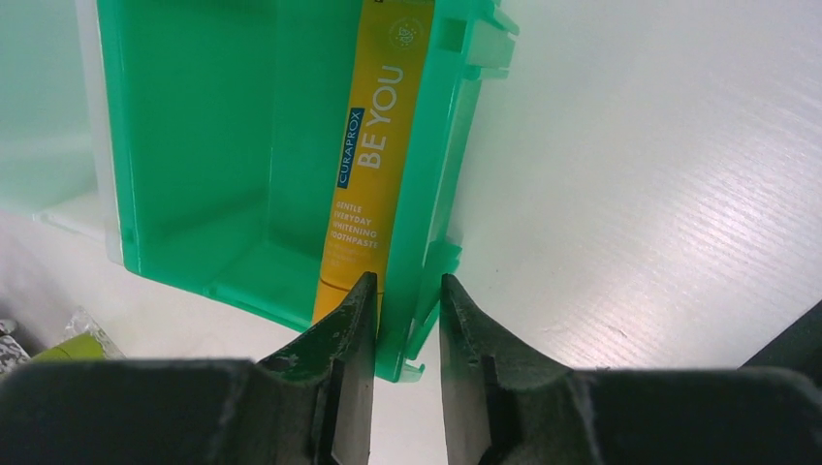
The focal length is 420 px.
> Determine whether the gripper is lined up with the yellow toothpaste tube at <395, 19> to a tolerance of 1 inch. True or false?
False.
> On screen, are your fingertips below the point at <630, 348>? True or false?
False.
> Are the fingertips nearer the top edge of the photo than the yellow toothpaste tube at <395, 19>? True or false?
False.
